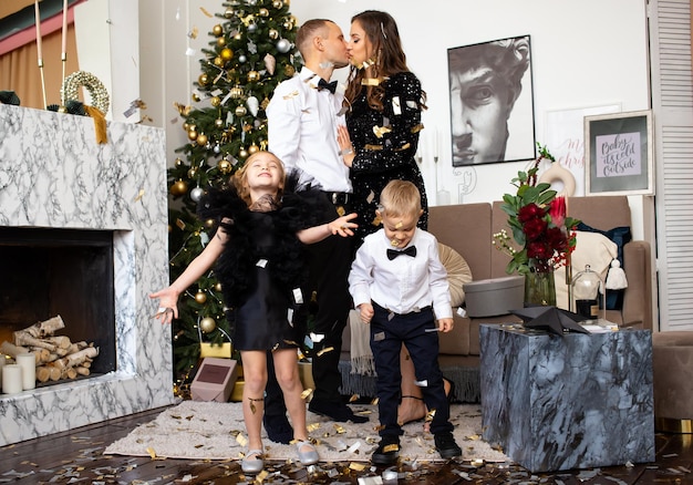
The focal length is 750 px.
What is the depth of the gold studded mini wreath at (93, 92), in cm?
368.5
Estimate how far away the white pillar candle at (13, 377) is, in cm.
322.5
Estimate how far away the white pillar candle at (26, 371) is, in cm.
332.0
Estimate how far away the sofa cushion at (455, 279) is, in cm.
391.2
